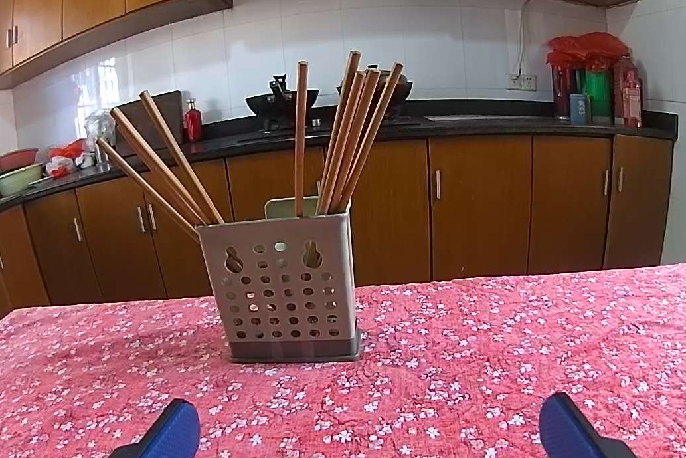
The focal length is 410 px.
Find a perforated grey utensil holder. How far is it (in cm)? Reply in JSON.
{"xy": [280, 277], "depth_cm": 35.4}
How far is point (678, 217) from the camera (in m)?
1.492
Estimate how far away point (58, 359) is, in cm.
39.0
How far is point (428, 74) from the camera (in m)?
1.868
